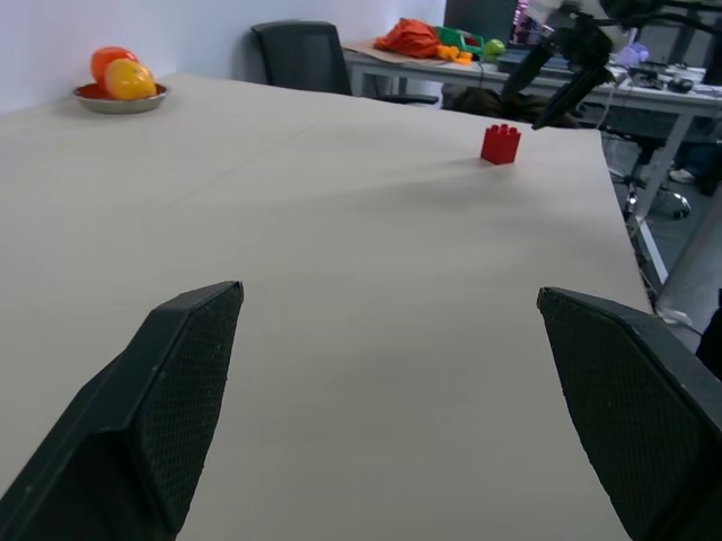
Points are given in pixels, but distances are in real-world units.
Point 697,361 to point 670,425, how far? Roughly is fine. The estimated distance from point 670,425 to point 697,361 is 0.01m.
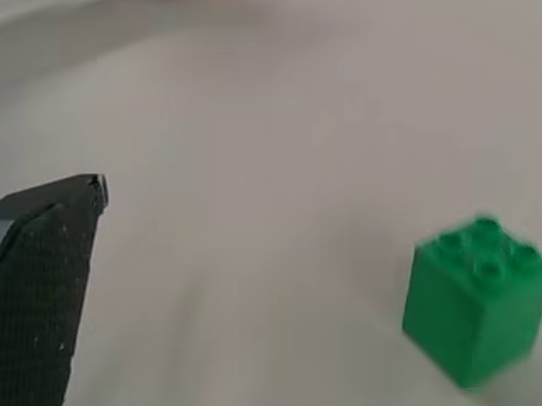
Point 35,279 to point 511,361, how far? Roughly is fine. The estimated distance from point 511,361 to point 35,279 is 0.18m.
